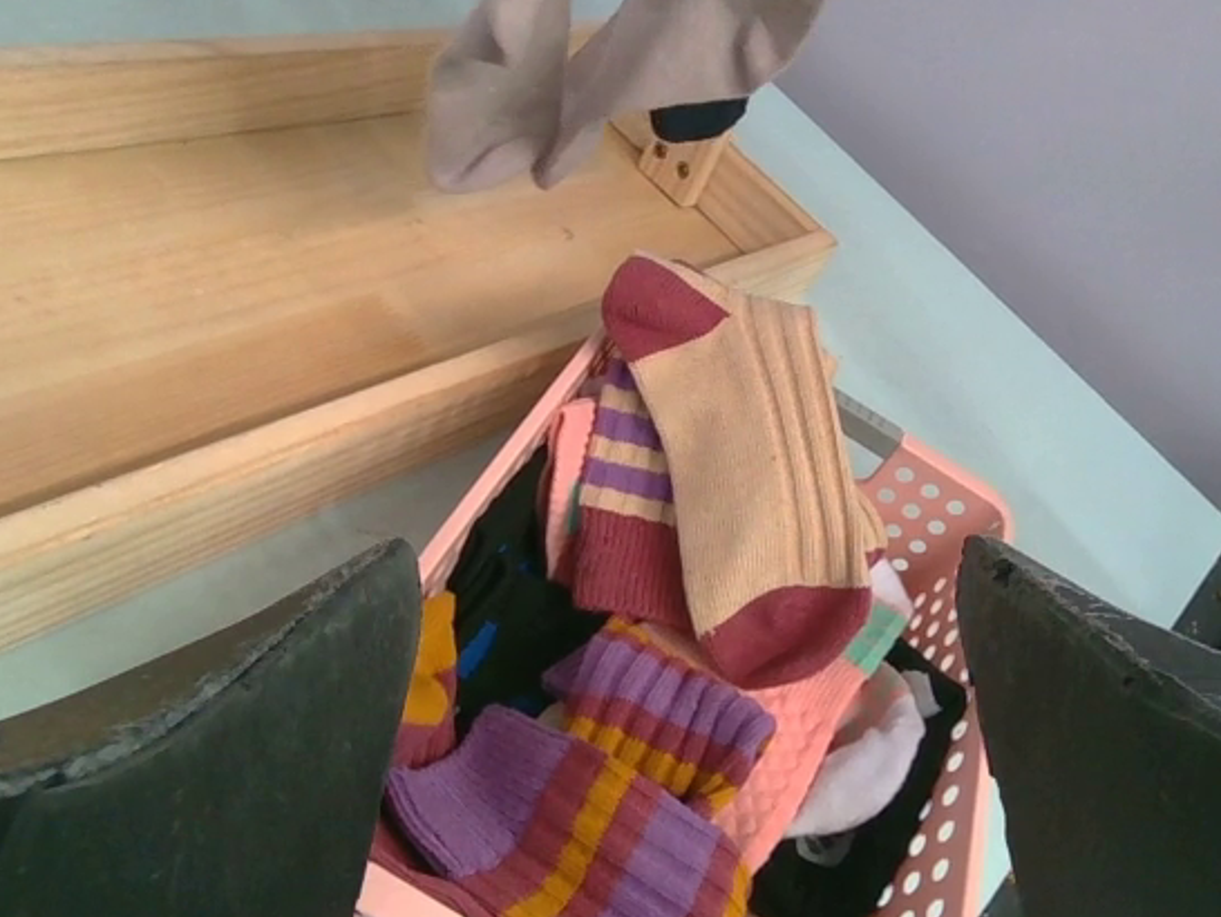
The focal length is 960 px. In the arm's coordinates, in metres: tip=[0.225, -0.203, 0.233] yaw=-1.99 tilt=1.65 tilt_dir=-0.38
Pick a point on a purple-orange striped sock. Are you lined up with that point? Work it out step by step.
Purple-orange striped sock: pixel (575, 806)
Where the gripper would land, going straight down: (442, 895)
Error right in the image: about 0.039 m
Error up in the image: about 0.039 m
Image right, in the arm's axes = (cos(yaw), sin(yaw)) = (cos(-1.99), sin(-1.99)) = (-0.407, -0.913)
Image up, in the arm's axes = (-sin(yaw), cos(yaw)) = (0.913, -0.407)
Move = error right * image right + error up * image up = 0.039 * (-0.407, -0.913) + 0.039 * (0.913, -0.407) = (0.020, -0.051) m
Target = tip + move = (0.225, -0.203) + (0.020, -0.051) = (0.245, -0.254) m
Length of the move = sqrt(0.020^2 + (-0.051)^2) = 0.055 m
Lined up (within 0.02 m)? 0.055 >= 0.02, so no
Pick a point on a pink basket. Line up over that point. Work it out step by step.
Pink basket: pixel (931, 524)
Where the gripper would land, going straight down: (442, 895)
Error right in the image: about 0.206 m
Error up in the image: about 0.211 m
Image right, in the arm's axes = (cos(yaw), sin(yaw)) = (cos(-1.99), sin(-1.99)) = (-0.407, -0.913)
Image up, in the arm's axes = (-sin(yaw), cos(yaw)) = (0.913, -0.407)
Move = error right * image right + error up * image up = 0.206 * (-0.407, -0.913) + 0.211 * (0.913, -0.407) = (0.109, -0.274) m
Target = tip + move = (0.225, -0.203) + (0.109, -0.274) = (0.334, -0.477) m
Length of the move = sqrt(0.109^2 + (-0.274)^2) = 0.295 m
Lined up to begin with (within 0.02 m)? 0.295 >= 0.02, so no
